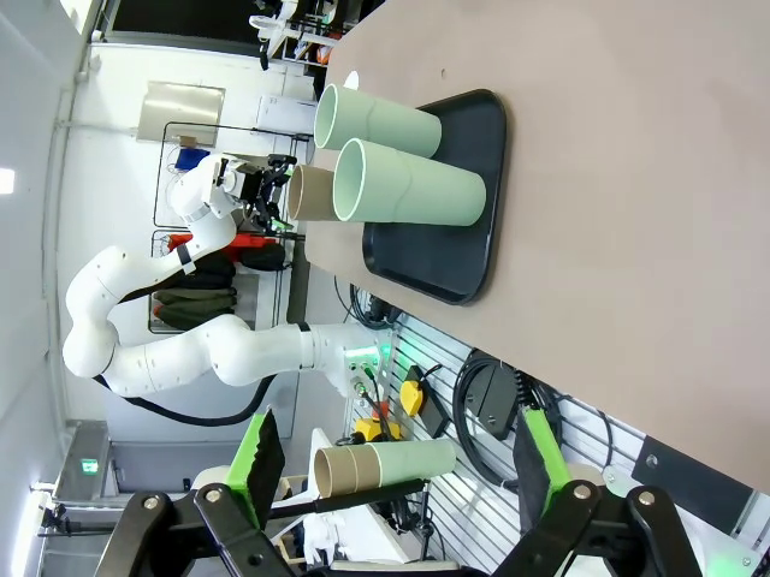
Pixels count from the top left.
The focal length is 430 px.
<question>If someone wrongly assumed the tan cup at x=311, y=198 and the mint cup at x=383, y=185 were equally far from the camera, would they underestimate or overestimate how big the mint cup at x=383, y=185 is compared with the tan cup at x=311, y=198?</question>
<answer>Overestimate</answer>
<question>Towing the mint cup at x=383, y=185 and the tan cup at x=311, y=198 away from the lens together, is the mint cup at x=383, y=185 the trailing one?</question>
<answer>Yes</answer>
